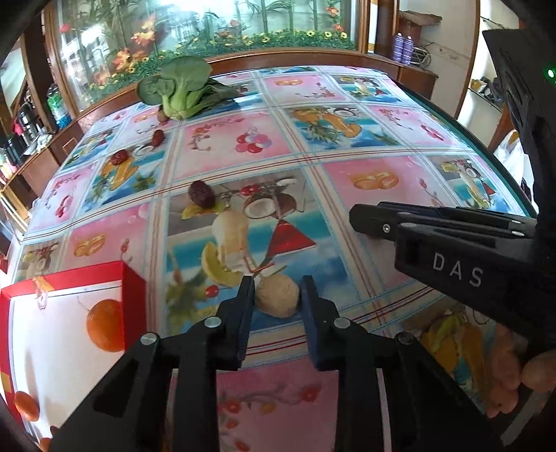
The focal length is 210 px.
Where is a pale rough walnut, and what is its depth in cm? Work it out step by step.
Location: (277, 294)
Edges: (273, 316), (280, 274)
Size in the image = √((280 - 273)² + (316 - 274)²) = 43 px
True size ≈ 2.4 cm
Depth = focal length × true size / size in the image = 210 × 2.4 / 43 = 11.7 cm
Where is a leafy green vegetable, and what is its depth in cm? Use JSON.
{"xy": [184, 88], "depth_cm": 24.4}
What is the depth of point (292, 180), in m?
0.18
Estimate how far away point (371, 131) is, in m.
0.24
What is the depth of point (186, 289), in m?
0.13
